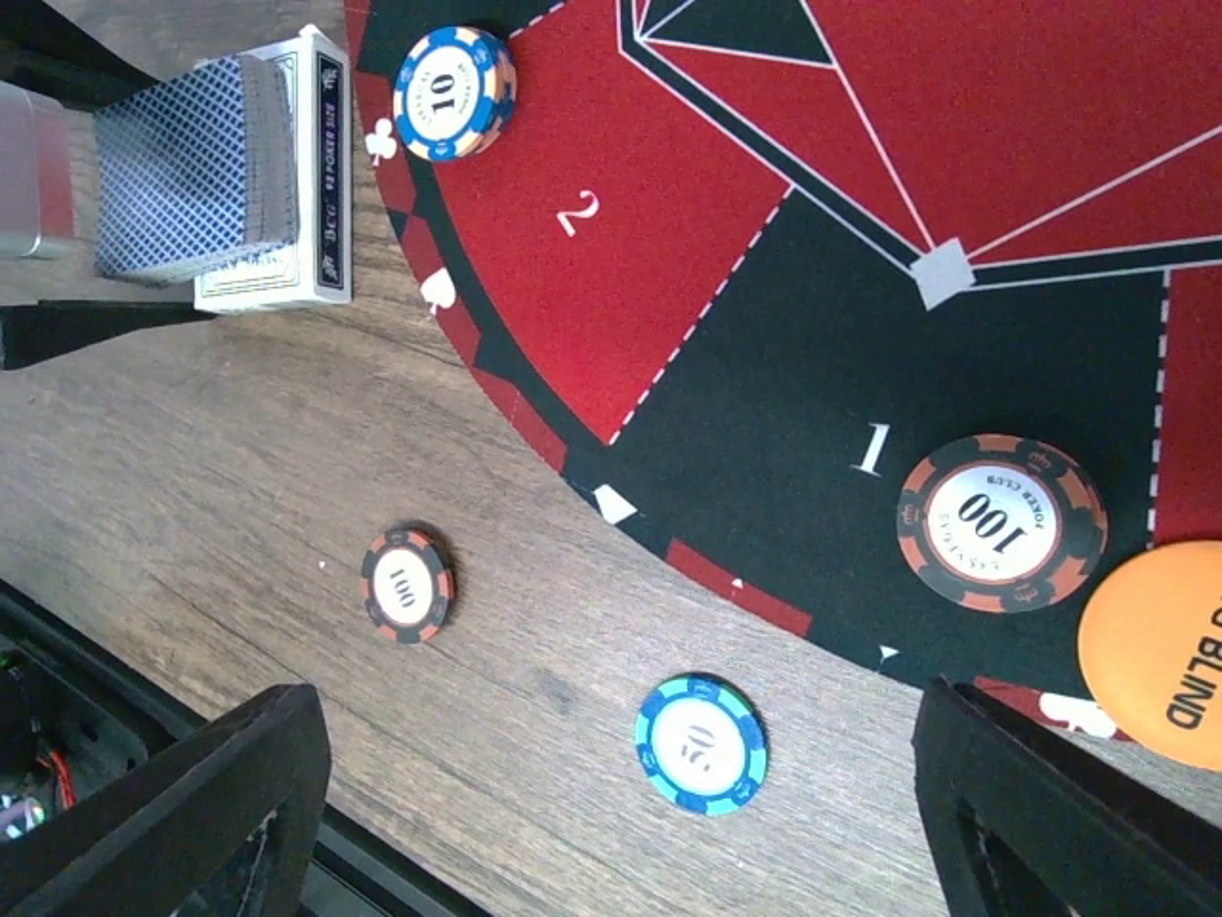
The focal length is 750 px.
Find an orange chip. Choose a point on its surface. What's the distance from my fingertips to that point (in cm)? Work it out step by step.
Where the fingertips would meet: pixel (619, 727), depth ≈ 9.5 cm
Orange chip: pixel (1152, 621), depth ≈ 16.1 cm
Forward = object depth − fingertip depth = 16.1 − 9.5 = 6.6 cm
Right of the fingertips ≈ 11.7 cm
Down from the fingertips ≈ 0.1 cm
Straight-line distance = √(forward² + right² + down²) = √(6.6² + 11.7² + 0.1²) = 13.4 cm
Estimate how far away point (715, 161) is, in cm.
20.5
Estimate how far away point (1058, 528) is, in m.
0.160
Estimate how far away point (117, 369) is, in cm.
33.9
